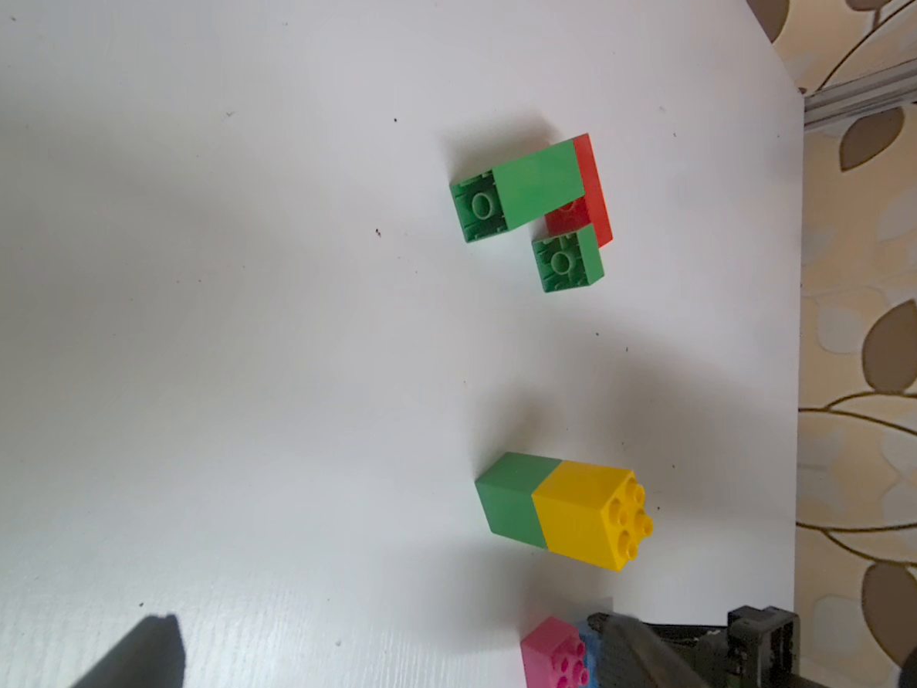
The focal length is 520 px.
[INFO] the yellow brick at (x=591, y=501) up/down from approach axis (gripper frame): Down 8 cm.
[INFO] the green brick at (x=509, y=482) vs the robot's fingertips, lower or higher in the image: Higher.
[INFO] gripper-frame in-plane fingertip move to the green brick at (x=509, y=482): Right 6 cm / down 9 cm.
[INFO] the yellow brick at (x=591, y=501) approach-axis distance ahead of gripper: 12 cm.
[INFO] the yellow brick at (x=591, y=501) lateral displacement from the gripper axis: Right 9 cm.
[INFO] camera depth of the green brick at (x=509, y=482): 27 cm.
